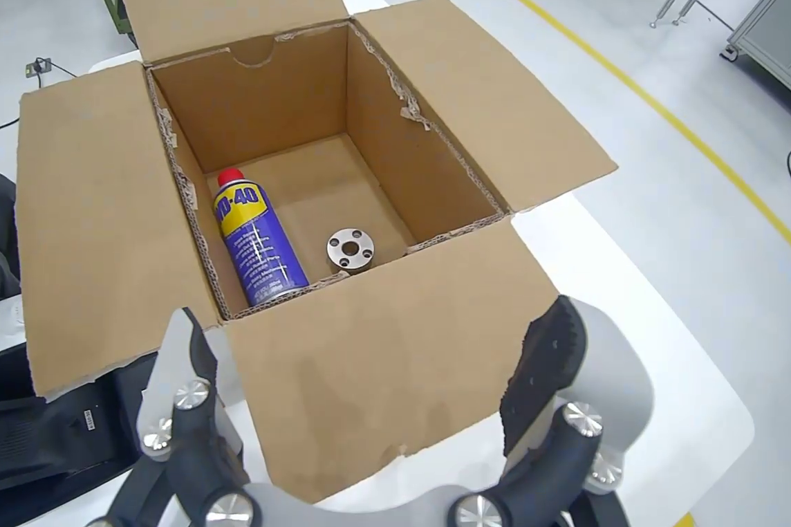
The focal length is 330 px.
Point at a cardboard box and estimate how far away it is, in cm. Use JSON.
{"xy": [397, 124], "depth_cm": 36.1}
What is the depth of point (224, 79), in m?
0.357
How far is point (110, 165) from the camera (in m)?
0.255
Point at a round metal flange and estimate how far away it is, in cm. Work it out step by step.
Position in the image: (350, 248)
Endpoints: (329, 239), (372, 260)
Span in the image = sqrt((372 - 329)^2 + (260 - 239)^2) = 48 px
Actual span: about 5.9 cm
Depth = focal length * actual span / span in the image = 330 * 5.9 / 48 = 40.6 cm
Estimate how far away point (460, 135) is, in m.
0.291
